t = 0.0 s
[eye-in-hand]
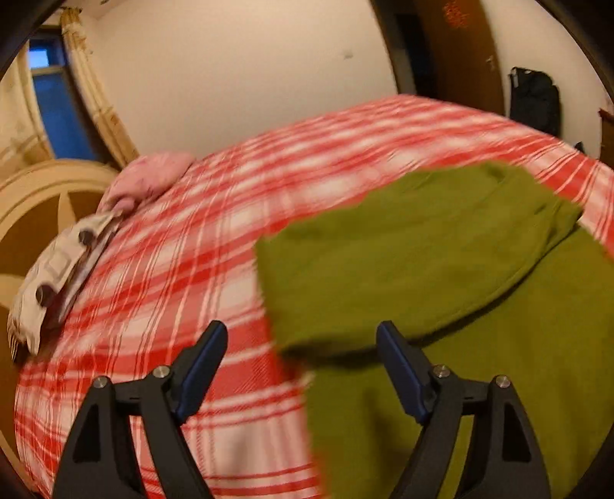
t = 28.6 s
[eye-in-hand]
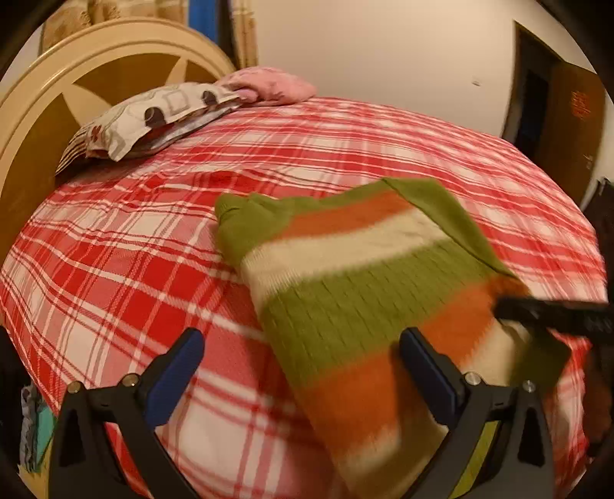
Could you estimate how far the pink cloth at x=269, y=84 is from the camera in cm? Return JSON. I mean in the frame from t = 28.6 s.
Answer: {"result_cm": 78.8}
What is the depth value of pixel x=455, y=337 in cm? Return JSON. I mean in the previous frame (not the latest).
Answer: {"result_cm": 14.2}
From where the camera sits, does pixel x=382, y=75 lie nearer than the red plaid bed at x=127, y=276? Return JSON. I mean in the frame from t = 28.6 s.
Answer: {"result": false}
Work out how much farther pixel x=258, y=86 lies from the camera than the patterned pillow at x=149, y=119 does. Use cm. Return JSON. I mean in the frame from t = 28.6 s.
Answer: {"result_cm": 40.8}
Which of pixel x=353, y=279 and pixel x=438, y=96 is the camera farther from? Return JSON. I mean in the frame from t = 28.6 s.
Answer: {"result": "pixel x=438, y=96"}
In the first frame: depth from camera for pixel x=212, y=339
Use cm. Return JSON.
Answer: {"result_cm": 9.8}
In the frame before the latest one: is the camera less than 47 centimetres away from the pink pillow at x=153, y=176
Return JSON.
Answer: {"result": false}
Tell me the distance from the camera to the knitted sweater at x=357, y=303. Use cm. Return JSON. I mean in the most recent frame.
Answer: {"result_cm": 12.4}
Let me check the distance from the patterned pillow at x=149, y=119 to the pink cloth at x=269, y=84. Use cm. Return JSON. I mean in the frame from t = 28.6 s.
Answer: {"result_cm": 64.2}
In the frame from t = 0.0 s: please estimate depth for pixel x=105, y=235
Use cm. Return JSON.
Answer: {"result_cm": 61.8}
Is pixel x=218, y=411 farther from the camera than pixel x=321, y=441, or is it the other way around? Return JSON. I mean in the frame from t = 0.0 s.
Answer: {"result": "pixel x=218, y=411"}
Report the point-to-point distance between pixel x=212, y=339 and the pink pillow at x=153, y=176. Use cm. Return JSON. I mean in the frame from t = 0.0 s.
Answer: {"result_cm": 101.4}
